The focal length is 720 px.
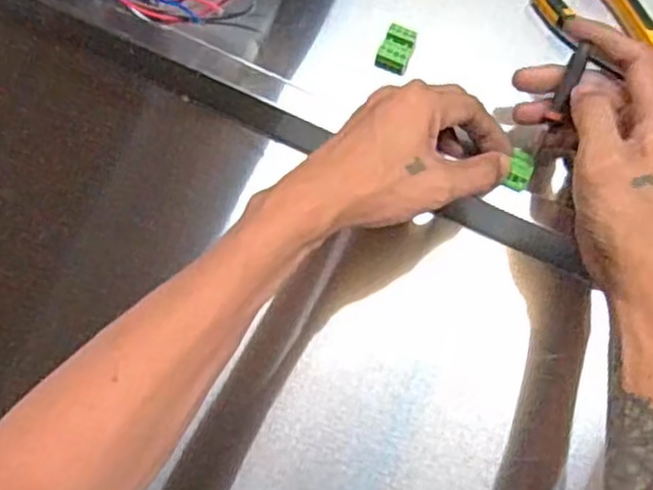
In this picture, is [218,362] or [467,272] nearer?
[218,362]

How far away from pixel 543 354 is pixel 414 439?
0.137 meters

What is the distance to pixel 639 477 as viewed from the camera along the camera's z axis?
0.372 metres

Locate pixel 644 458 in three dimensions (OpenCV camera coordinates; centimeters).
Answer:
(16.6, 11.1, 37.3)

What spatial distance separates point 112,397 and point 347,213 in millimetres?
153

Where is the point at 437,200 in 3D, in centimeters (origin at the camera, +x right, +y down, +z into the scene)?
(6.3, -2.5, 40.5)

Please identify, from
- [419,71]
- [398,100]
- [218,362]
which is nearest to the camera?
[218,362]

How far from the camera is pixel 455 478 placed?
20.20 inches

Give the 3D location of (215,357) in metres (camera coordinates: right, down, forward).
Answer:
(-0.056, 0.057, 0.362)

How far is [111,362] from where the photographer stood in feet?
1.087

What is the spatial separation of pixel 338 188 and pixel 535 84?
152mm

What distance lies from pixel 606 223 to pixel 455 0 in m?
0.991

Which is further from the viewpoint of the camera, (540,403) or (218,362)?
(540,403)

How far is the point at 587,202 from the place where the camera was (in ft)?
1.299

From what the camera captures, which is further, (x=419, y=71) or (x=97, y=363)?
(x=419, y=71)

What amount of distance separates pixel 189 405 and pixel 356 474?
0.212 m

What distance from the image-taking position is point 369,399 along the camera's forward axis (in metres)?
0.521

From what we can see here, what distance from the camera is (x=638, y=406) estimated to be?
1.257ft

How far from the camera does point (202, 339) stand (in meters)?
0.353

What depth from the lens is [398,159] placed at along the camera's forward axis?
15.77 inches

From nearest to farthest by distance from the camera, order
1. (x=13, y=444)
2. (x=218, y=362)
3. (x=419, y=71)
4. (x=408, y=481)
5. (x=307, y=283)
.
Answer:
(x=13, y=444) → (x=218, y=362) → (x=408, y=481) → (x=307, y=283) → (x=419, y=71)

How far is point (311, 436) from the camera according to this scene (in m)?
0.528

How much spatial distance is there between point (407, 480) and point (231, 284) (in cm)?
24.2
